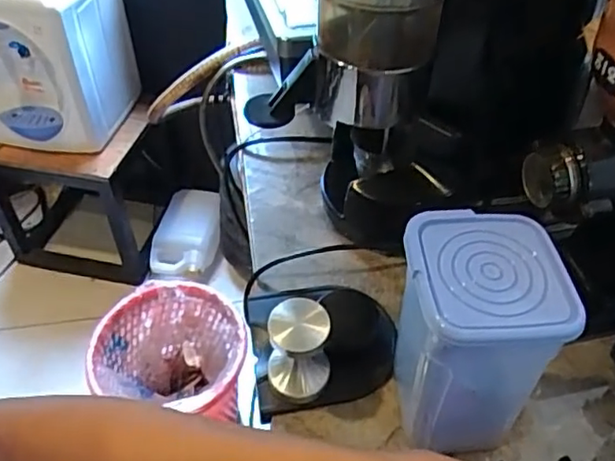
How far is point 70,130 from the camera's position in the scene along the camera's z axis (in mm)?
1455

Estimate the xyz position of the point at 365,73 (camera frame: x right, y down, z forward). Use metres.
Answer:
(0.053, -0.143, 0.512)

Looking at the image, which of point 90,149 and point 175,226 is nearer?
point 90,149

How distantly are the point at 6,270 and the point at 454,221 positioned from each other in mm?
1705

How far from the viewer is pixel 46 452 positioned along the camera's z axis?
320 millimetres

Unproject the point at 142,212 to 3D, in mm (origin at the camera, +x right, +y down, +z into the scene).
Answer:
(-569, -70, 2028)

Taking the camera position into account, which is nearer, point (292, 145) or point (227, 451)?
point (227, 451)

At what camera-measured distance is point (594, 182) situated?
482 mm

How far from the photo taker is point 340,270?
64.9 centimetres

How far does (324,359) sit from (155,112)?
2.097 feet

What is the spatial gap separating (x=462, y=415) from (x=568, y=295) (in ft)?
0.436

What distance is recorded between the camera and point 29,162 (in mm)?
1454

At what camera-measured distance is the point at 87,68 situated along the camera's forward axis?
4.526 ft

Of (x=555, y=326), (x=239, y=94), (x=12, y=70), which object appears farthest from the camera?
(x=12, y=70)

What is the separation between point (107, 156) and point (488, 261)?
1.280 metres

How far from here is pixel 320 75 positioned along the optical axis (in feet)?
1.788

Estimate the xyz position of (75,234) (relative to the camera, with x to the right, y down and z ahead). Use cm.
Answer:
(-75.0, 0.5, 190.5)

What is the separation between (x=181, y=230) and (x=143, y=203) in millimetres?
343

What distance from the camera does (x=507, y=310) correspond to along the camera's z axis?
38.9 cm

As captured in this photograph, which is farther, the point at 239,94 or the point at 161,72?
the point at 161,72

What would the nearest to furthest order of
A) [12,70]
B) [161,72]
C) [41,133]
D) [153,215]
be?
[12,70]
[41,133]
[161,72]
[153,215]

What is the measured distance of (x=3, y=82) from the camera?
1.348 m

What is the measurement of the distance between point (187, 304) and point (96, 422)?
109.2cm
